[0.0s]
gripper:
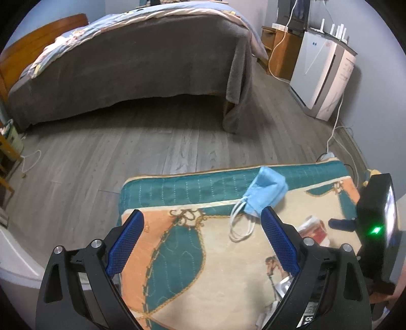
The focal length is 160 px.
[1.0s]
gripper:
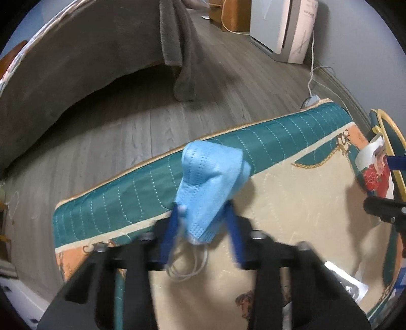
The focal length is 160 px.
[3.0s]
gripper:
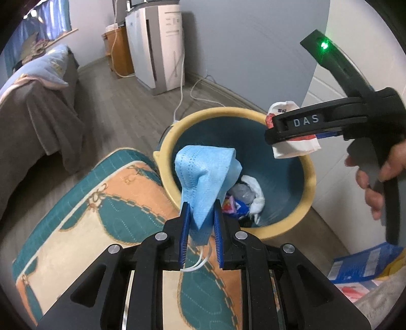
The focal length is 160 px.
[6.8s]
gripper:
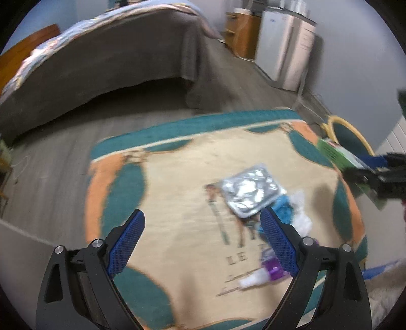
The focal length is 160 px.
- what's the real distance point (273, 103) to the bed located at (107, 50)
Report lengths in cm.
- 91.2 centimeters
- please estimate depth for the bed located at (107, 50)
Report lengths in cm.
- 44.4 centimeters
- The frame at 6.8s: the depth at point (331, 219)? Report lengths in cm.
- 20.1 centimeters
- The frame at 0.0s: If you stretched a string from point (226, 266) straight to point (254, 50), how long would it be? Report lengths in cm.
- 71.5 centimeters
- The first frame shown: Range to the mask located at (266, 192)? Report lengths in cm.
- 21.7 centimeters
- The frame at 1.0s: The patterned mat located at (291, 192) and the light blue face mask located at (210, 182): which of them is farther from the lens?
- the patterned mat
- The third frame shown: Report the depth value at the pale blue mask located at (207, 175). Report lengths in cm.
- 12.4 centimeters
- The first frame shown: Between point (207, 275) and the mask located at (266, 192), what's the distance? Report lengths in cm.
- 14.6 centimeters
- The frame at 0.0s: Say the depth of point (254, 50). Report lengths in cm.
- 48.6 centimeters
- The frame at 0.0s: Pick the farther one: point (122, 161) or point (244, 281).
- point (122, 161)
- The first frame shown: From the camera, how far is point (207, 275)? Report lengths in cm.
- 17.6 centimeters
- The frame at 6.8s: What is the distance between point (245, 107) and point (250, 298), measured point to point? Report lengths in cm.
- 77.8 centimeters
